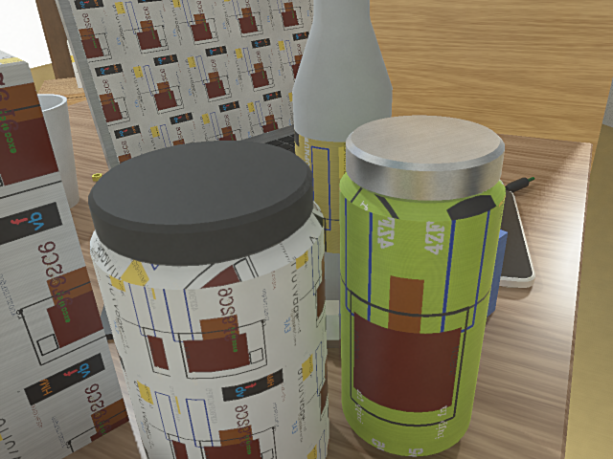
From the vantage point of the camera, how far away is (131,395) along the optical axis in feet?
0.69

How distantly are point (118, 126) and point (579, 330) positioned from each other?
138.3cm

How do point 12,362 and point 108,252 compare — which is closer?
point 108,252

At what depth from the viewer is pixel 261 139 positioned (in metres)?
0.62

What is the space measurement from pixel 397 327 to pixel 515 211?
0.924 ft

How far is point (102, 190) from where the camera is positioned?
185 mm

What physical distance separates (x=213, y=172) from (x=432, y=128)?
0.292ft

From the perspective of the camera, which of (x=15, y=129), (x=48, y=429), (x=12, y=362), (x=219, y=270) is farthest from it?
(x=48, y=429)

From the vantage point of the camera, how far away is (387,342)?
0.22 m

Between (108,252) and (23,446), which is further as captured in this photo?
(23,446)

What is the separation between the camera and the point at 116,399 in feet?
0.88

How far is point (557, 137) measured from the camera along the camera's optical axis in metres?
0.74

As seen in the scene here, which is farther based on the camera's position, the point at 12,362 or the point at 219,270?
the point at 12,362

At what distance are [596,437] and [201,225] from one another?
1277 mm

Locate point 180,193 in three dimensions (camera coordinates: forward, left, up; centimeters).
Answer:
(18.0, 4.3, 1.2)

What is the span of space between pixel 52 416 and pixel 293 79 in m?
0.48

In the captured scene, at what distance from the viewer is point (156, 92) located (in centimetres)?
53.6

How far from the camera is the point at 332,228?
13.10 inches

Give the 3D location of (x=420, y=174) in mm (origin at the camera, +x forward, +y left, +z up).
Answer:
(182, -39, 19)

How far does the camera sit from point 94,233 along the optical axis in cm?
19.7

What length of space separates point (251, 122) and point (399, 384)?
1.439 ft

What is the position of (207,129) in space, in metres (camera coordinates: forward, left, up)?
(0.576, 0.107, 0.108)

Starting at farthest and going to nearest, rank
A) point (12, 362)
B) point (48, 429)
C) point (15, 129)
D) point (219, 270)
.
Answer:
1. point (48, 429)
2. point (12, 362)
3. point (15, 129)
4. point (219, 270)
